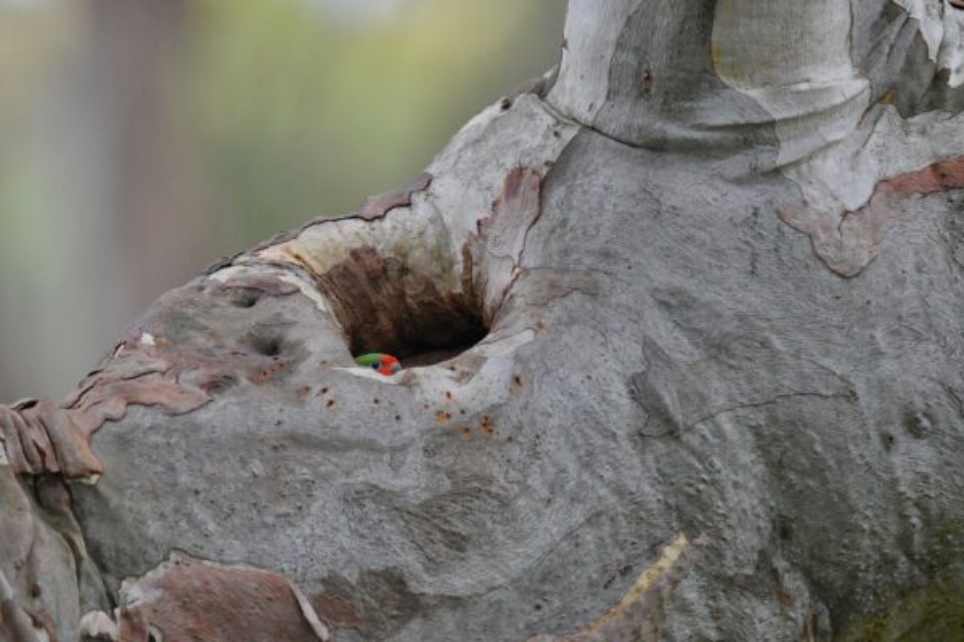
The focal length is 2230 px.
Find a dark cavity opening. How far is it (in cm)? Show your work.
Location: (400, 310)
Edges: (318, 278), (479, 341)
Size in pixels = √((479 - 318)² + (341 - 278)²) = 173 px
Physical size ≈ 11.5 cm
Distance = focal length · physical size / size in pixels = 2230 · 11.5 / 173 = 148.2 cm
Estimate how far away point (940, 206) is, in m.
1.380
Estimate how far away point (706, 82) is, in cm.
137.5
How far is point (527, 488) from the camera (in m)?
1.261
